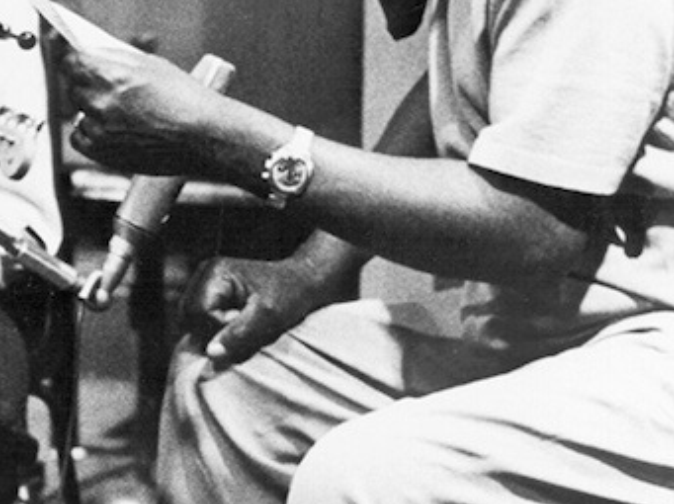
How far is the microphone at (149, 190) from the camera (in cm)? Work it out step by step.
Edge pixels: (220, 57), (95, 309)
True span parallel to the image plane ≈ 31.5 cm
Span in the image = √((220 - 95)² + (309 - 57)²) = 281 px
Focal length ≈ 2720 px
Distance = focal length × true span / span in the image = 2720 × 31.5 / 281 = 304.9 cm
